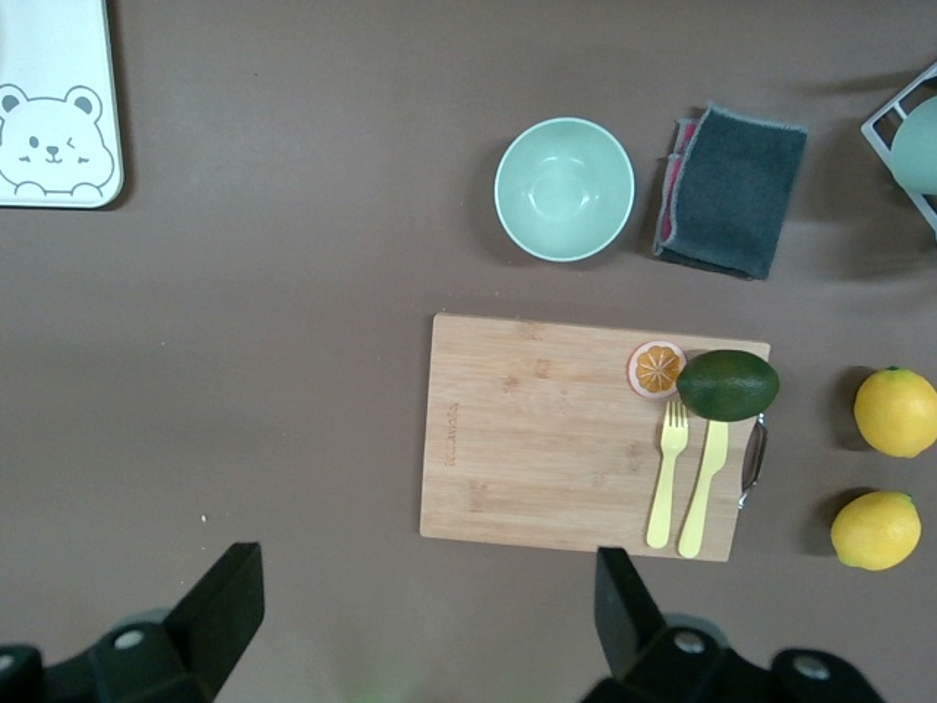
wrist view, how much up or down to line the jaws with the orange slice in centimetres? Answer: 0.4 up
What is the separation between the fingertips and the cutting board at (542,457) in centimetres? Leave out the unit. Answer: 42.0
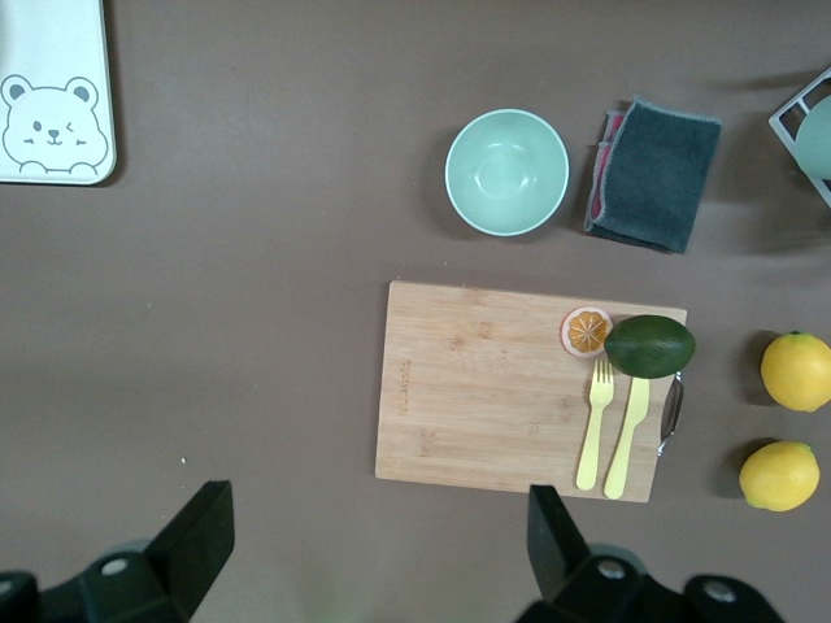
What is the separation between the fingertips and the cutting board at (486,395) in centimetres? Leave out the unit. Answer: 41.8
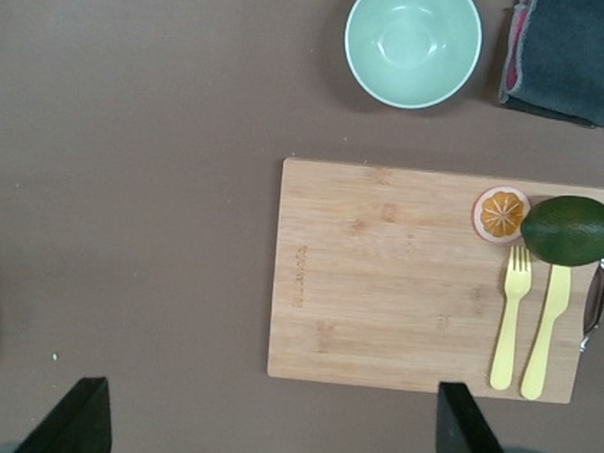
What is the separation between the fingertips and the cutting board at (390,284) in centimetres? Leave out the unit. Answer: 41.8
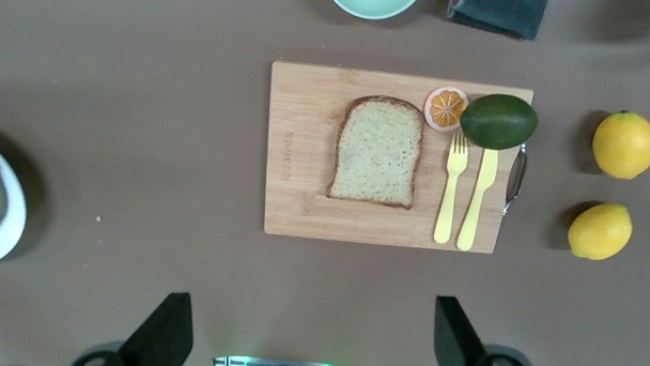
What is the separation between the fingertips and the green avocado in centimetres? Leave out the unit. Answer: 36.9
